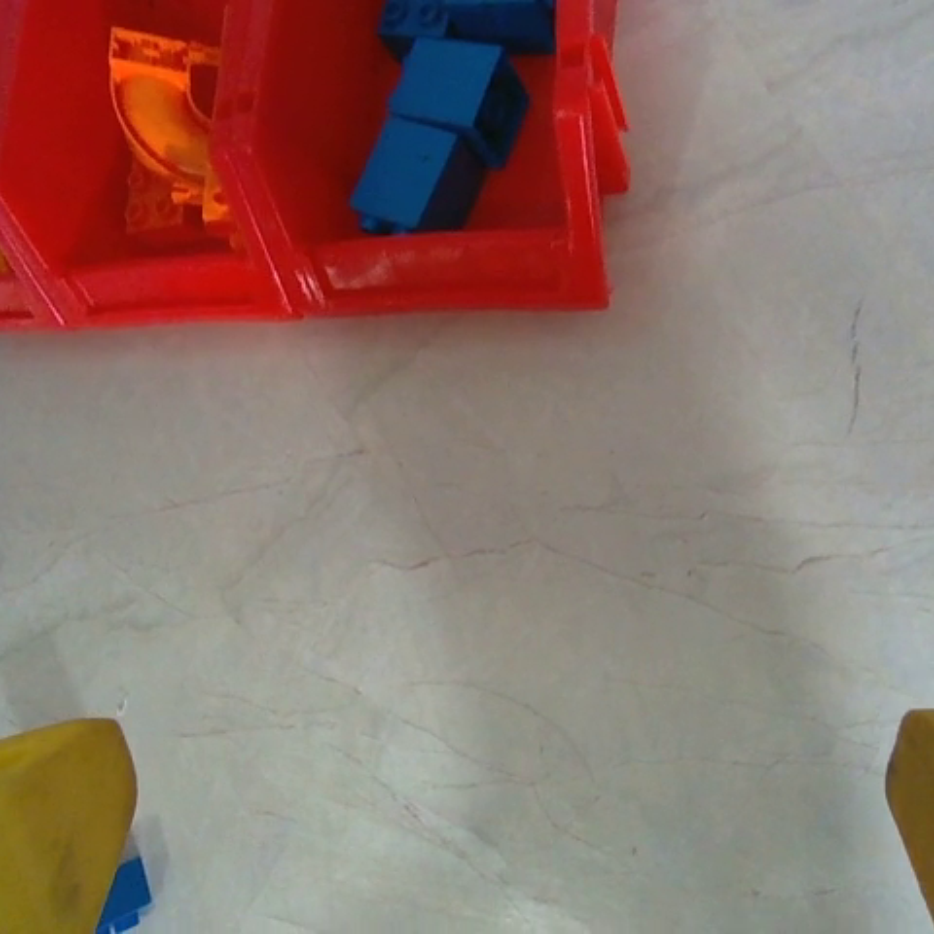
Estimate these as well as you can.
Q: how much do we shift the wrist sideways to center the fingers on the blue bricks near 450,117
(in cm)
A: left by 1.9 cm
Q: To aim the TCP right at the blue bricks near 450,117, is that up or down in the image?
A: up
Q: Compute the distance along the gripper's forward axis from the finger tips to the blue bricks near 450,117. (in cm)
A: 23.5 cm
